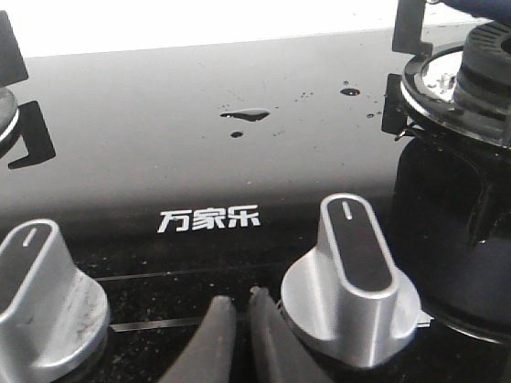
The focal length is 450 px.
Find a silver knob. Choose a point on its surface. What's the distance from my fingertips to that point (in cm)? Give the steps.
Where the fingertips would meet: pixel (240, 329), depth ≈ 11.6 cm
Silver knob: pixel (349, 303), depth ≈ 11.8 cm
Ahead = object depth − fingertip depth = 11.8 − 11.6 = 0.2 cm
Right of the fingertips ≈ 2.9 cm
Down from the fingertips ≈ -0.6 cm
Straight-line distance = √(ahead² + right² + down²) = √(0.2² + 2.9² + (-0.6)²) = 3.0 cm
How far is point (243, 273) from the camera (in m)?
0.181
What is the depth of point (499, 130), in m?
0.242
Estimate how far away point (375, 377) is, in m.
0.140
